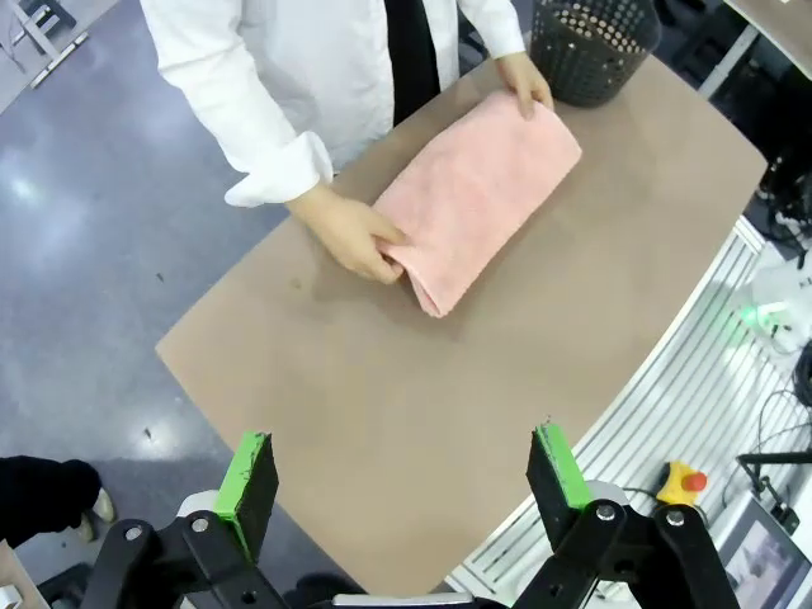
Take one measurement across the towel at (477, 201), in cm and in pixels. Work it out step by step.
Physical span ≈ 19.6 cm
Endpoints: (420, 152), (514, 233)
Apparent span = √((514 - 420)² + (233 - 152)²) = 124 px
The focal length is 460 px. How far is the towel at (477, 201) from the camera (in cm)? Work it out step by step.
Distance = focal length × physical span / apparent span = 460 × 19.6 / 124 = 72.7 cm
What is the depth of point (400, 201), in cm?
67.7
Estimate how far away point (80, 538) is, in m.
1.43
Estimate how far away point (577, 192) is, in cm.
76.5
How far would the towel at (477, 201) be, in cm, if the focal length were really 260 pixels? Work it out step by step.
Distance = focal length × physical span / apparent span = 260 × 19.6 / 124 = 41.1 cm
